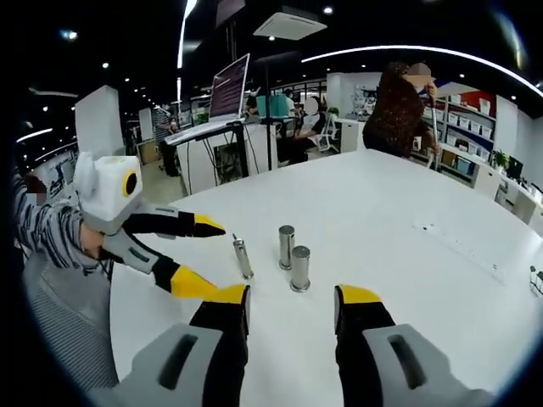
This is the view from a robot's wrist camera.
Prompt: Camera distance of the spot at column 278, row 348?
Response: About 14.6 cm

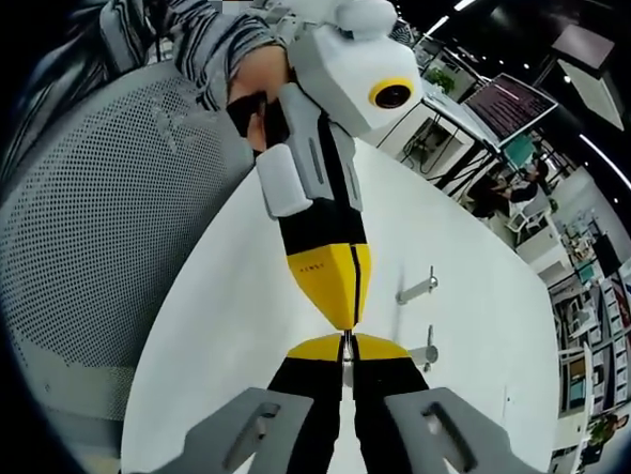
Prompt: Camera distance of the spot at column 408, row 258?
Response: About 32.3 cm

